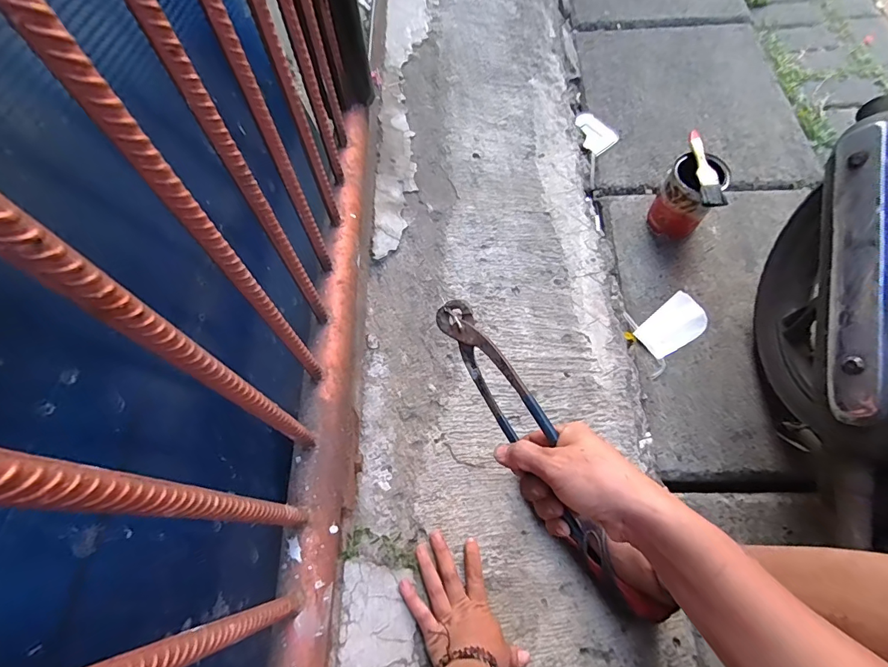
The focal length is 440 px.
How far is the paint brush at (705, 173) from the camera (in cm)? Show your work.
Edge pixels: (695, 129), (711, 207)
Actual size parallel to the image plane ≈ 14.1 cm
Size in the image = √((711 - 695)² + (207 - 129)²) = 80 px
Depth = focal length × actual size / size in the image = 440 × 14.1 / 80 = 77.5 cm
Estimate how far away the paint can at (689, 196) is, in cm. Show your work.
Edge pixels: (715, 155), (668, 238)
Actual size parallel to the image plane ≈ 18.3 cm
Size in the image = √((715 - 668)² + (238 - 155)²) = 95 px
Depth = focal length × actual size / size in the image = 440 × 18.3 / 95 = 84.8 cm
